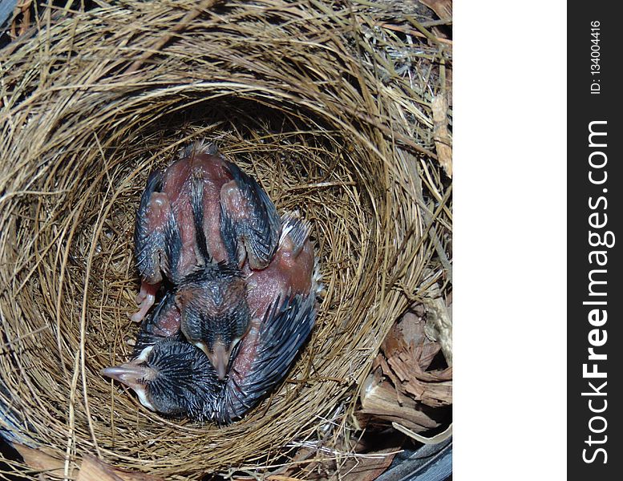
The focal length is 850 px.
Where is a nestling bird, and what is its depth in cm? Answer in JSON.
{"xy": [204, 245], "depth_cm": 19.5}
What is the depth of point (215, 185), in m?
0.196
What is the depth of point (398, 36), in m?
0.178
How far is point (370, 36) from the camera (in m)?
0.175
